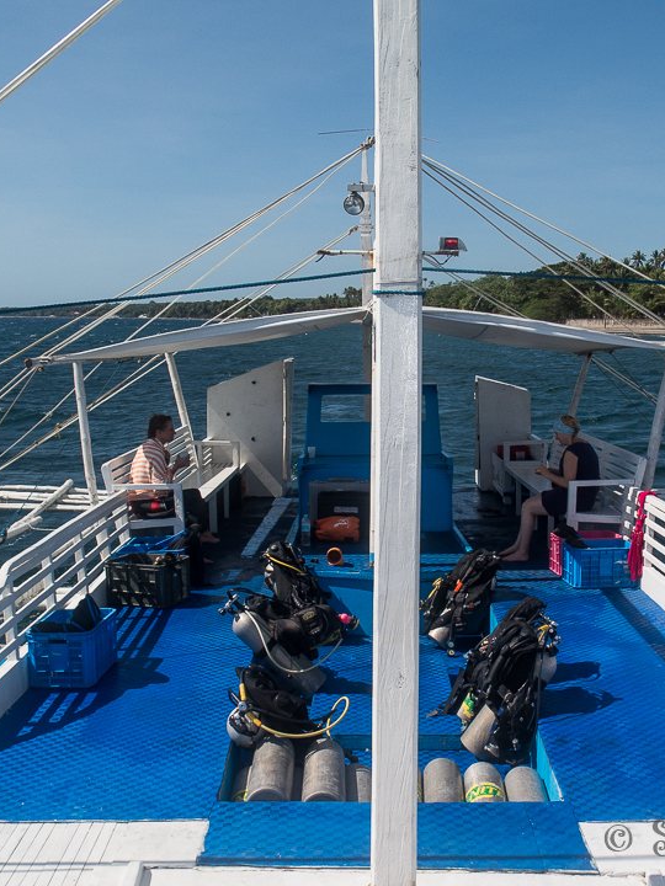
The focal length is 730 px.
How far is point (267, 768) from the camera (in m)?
4.254
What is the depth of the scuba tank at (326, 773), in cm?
433.2
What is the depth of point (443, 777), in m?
4.414
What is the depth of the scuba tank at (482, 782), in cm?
439.5
